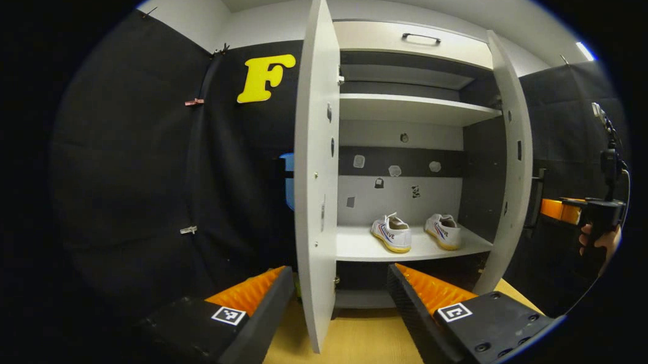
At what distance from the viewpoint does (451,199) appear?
0.666m

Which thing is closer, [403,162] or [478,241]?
[478,241]

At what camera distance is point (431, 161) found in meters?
0.664

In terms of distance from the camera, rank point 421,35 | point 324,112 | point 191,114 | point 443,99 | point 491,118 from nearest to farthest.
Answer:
point 324,112
point 421,35
point 491,118
point 443,99
point 191,114

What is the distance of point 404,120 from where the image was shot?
0.642 meters

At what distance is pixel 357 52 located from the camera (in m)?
0.422

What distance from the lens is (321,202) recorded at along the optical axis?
270 millimetres

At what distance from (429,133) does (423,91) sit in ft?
0.646

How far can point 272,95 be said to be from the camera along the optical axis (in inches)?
33.86

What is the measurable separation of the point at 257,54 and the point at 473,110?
1.090 m

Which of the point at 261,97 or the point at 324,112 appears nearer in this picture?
the point at 324,112

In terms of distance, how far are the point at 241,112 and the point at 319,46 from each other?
2.644ft

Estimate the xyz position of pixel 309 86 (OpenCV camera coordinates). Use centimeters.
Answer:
(-1.7, -11.6, 18.9)

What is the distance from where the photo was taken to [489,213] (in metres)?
0.434

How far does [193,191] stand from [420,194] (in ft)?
3.397

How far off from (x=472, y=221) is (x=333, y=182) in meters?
0.548

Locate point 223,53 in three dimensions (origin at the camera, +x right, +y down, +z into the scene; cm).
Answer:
(-64.0, -88.3, 84.4)

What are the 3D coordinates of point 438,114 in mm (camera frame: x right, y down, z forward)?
(356, -239, 504)

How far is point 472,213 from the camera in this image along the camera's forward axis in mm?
541

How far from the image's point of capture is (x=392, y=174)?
0.694 metres

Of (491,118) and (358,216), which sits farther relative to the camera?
(358,216)

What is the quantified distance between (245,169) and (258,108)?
340mm

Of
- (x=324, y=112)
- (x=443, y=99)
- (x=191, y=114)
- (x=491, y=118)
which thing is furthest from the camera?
(x=191, y=114)
